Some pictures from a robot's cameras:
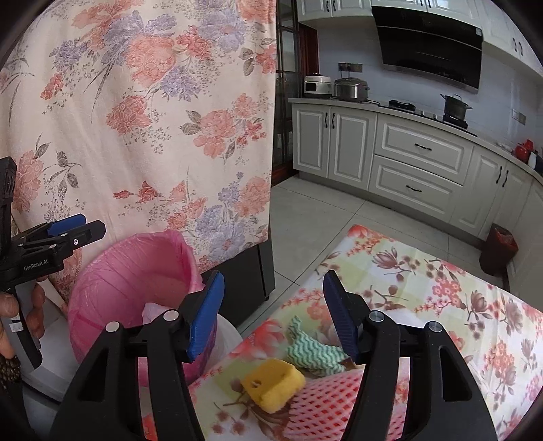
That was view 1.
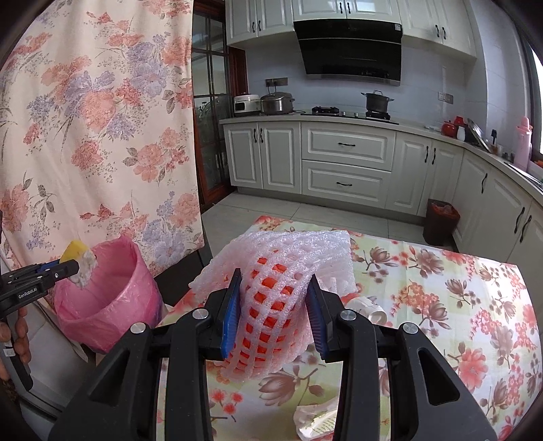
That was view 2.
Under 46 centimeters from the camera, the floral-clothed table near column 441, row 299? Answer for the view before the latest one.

yep

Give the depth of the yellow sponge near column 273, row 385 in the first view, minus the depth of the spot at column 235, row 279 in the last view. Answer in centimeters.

4.5

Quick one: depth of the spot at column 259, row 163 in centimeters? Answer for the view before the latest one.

55.4

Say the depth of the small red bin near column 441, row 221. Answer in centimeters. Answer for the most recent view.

111.9

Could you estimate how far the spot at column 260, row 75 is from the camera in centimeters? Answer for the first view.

42.9

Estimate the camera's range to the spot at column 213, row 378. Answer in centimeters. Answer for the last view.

21.9

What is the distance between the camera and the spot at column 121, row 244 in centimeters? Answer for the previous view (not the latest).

30.3

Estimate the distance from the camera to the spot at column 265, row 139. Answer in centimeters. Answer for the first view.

53.2

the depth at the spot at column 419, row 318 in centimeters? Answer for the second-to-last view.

23.3

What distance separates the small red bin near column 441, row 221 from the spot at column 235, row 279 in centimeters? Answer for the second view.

157.7

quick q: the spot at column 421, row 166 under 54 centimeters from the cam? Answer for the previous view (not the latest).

nope

